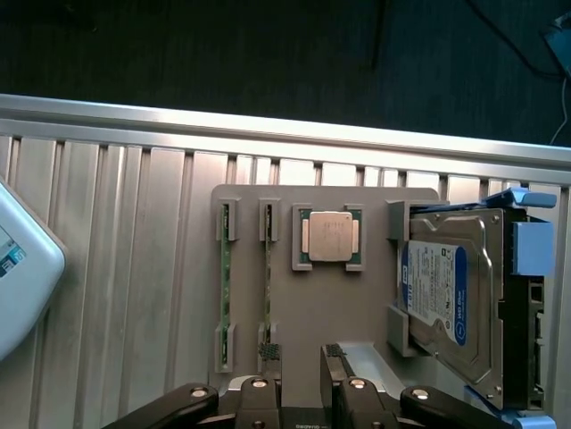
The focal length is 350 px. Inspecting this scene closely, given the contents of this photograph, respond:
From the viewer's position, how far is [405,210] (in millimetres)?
283

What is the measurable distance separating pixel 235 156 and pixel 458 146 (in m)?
0.21

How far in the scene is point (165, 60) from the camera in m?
1.18

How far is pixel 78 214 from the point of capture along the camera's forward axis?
321mm

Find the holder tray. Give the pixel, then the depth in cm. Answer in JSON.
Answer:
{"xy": [357, 303], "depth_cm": 31.9}

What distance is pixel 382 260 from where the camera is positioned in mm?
320

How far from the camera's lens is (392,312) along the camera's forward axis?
1.007 feet

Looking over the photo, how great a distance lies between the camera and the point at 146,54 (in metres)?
1.18

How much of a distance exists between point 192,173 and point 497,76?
1323 millimetres

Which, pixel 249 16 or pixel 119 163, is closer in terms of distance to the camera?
pixel 119 163

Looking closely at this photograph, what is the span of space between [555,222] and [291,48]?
1071 mm

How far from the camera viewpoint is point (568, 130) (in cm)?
124.7

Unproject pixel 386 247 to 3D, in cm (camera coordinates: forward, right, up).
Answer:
(32.1, 9.3, -2.6)

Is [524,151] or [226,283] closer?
[226,283]

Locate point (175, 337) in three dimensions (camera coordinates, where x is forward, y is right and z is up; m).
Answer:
(0.321, -0.100, -0.109)

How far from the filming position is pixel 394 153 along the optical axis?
333mm

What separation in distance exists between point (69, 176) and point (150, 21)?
1098 millimetres

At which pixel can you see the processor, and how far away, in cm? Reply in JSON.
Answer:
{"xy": [329, 236], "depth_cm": 30.5}

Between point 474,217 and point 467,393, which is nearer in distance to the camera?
point 474,217
